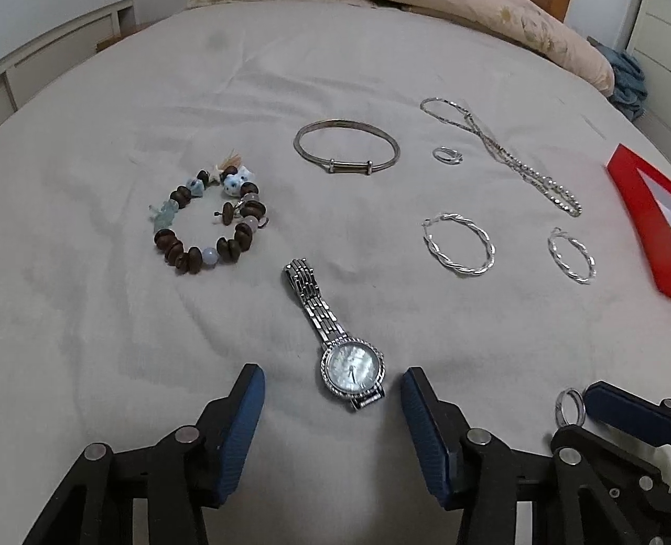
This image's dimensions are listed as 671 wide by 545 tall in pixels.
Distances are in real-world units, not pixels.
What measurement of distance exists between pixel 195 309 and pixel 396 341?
81mm

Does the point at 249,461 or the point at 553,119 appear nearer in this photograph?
the point at 249,461

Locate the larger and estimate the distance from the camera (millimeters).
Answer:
(460, 246), 155 millimeters

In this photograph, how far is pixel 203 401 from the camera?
0.099 metres

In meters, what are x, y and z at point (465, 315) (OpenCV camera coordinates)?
(0.056, 0.018, 0.131)

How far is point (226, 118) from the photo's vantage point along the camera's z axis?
8.52 inches

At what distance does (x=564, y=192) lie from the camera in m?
0.208

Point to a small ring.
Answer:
[446, 155]

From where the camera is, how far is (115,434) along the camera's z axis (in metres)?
0.086

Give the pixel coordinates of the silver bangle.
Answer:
[347,149]

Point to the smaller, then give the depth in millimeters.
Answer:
[571, 254], 163 millimeters

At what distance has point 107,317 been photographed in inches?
4.47

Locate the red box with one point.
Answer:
(640,196)

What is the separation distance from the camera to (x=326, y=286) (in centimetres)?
13.4

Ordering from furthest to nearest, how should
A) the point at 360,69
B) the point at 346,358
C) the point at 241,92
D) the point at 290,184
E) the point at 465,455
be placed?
the point at 360,69, the point at 241,92, the point at 290,184, the point at 346,358, the point at 465,455

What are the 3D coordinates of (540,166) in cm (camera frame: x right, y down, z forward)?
(17.5, -9.3, 22.6)

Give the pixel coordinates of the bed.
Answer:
(64,353)

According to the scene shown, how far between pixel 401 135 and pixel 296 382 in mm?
186

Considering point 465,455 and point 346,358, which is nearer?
point 465,455

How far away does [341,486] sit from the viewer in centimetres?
8.7

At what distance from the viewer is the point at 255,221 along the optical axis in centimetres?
14.7

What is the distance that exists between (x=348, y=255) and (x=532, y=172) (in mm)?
185

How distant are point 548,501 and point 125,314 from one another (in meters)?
0.161
